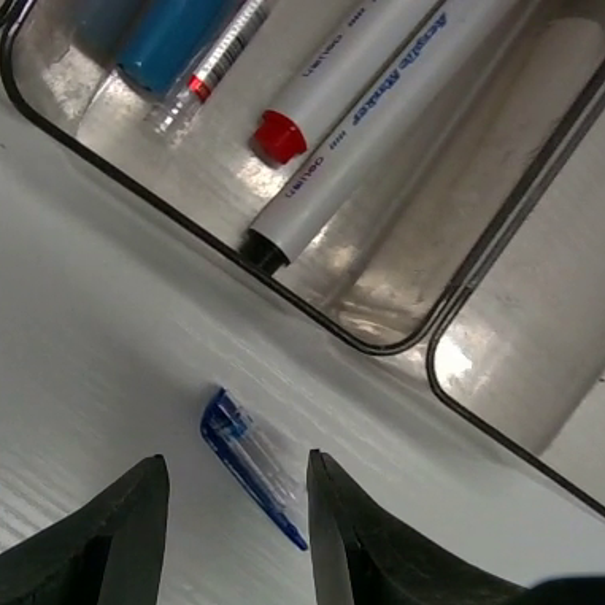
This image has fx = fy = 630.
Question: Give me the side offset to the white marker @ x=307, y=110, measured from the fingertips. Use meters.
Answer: 0.016 meters right or so.

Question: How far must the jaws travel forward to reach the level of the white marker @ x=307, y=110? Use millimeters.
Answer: 54 millimeters or so.

